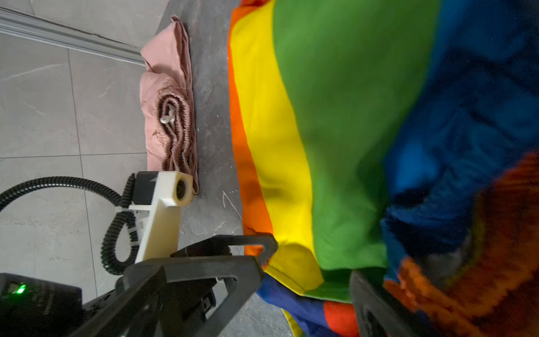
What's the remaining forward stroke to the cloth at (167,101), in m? About 0.284 metres along the axis.
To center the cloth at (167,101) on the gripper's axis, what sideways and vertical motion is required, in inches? You'd move 6.1 inches to the left and 1.5 inches up.
